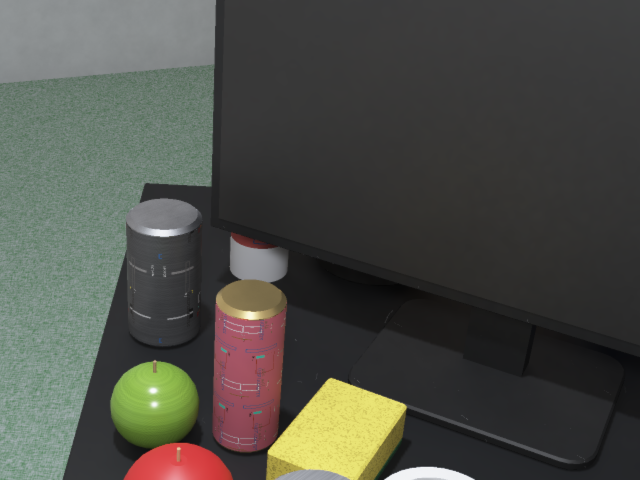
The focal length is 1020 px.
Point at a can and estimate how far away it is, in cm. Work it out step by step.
Location: (164, 272)
Opposite edges: (164, 199), (164, 347)
Apparent size = 347 - 199 = 148 px
True size ≈ 13.3 cm
Depth = focal length * true size / apparent size = 1020 * 13.3 / 148 = 91.7 cm
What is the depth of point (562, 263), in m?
0.828
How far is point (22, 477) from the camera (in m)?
1.754
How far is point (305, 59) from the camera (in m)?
0.853
